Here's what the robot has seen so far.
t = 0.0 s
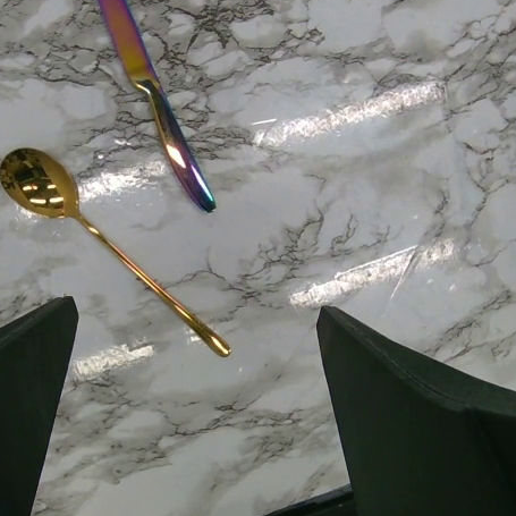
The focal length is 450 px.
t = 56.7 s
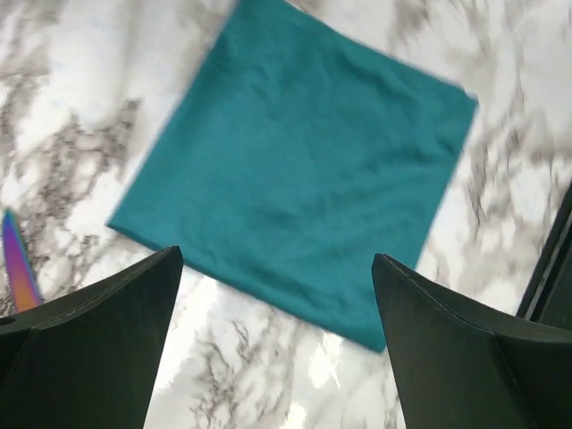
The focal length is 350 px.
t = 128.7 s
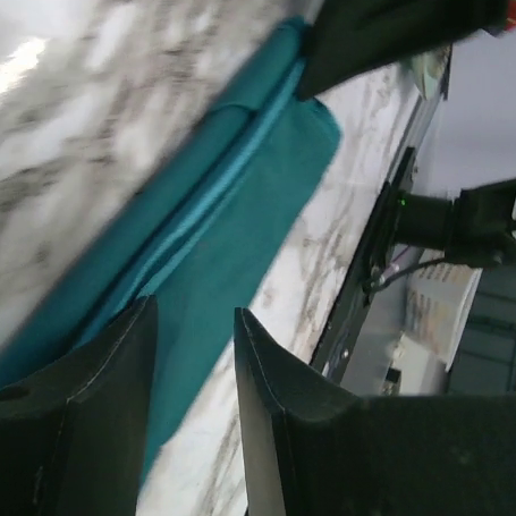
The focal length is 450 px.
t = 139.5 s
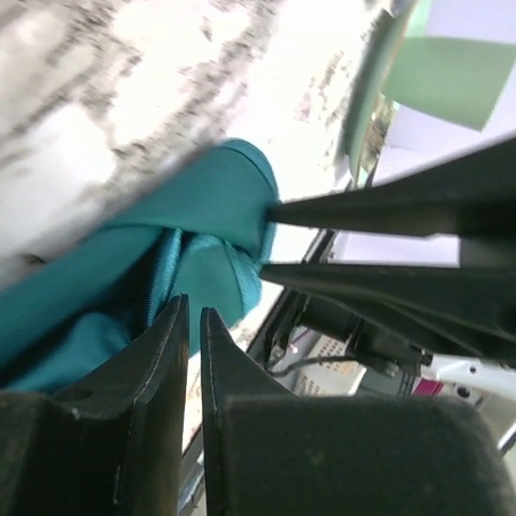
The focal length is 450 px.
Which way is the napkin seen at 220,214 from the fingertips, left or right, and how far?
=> For the fingers to line up with the napkin seen at 220,214, the hand should shift 0.4 in to the right.
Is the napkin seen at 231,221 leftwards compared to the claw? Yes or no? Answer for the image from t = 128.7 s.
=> No
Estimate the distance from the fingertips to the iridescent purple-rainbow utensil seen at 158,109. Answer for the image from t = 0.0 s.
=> The straight-line distance between the gripper tips and the iridescent purple-rainbow utensil seen at 158,109 is 8.2 in.
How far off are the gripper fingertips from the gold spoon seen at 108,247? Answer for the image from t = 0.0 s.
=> The gold spoon seen at 108,247 sits 7.4 in from the gripper's fingertips.
